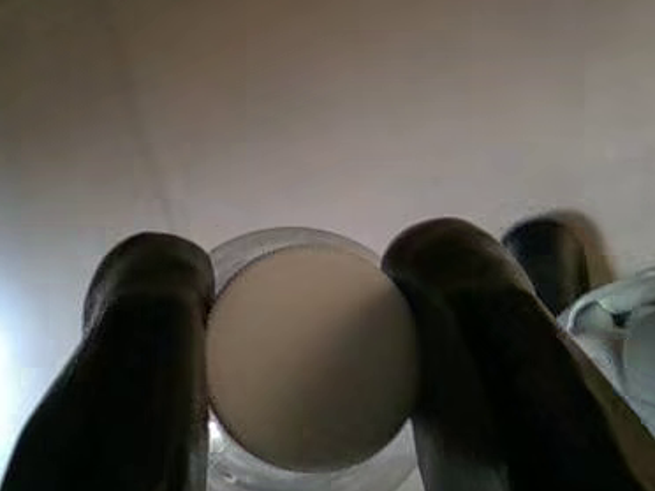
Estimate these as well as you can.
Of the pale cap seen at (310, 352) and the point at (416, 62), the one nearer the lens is the pale cap seen at (310, 352).
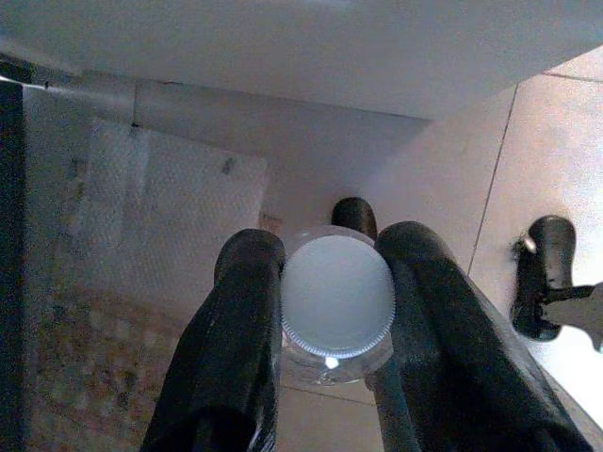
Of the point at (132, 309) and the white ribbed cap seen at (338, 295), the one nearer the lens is the white ribbed cap seen at (338, 295).
